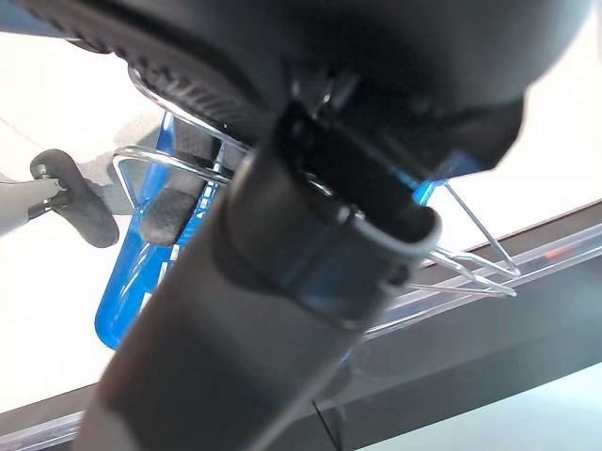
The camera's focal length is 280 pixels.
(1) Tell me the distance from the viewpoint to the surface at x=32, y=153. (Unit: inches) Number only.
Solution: 18.2
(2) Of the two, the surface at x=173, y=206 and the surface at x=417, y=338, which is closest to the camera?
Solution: surface at x=173, y=206
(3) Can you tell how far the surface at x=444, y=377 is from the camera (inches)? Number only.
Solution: 21.7
